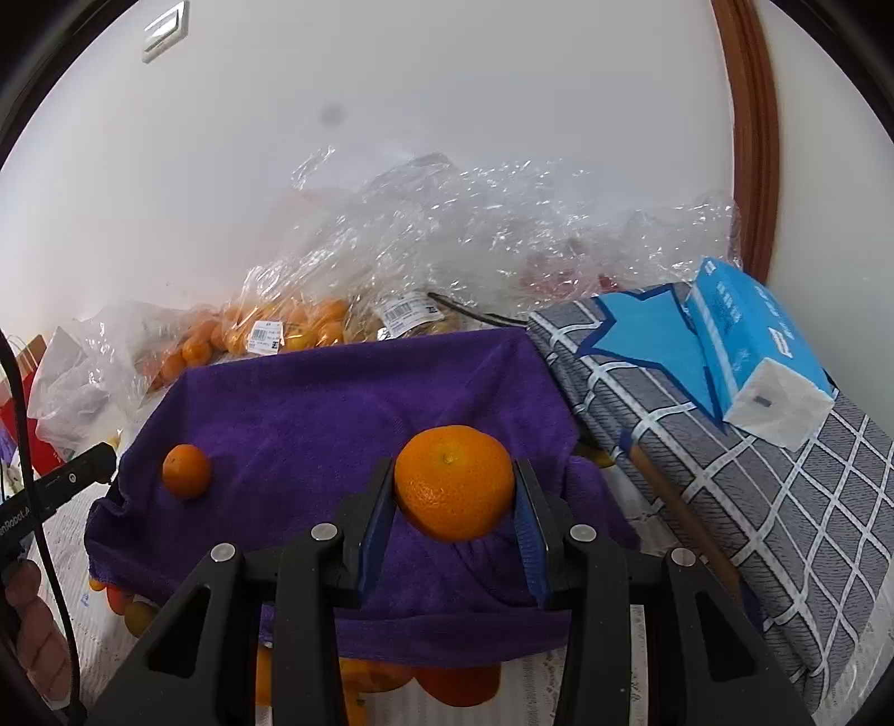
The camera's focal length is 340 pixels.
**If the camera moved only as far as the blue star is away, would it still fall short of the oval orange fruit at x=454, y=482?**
no

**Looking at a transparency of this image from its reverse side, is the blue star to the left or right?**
left

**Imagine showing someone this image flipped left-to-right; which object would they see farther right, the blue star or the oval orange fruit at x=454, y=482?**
the oval orange fruit

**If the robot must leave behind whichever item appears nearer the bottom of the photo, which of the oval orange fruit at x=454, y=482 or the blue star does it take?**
the blue star

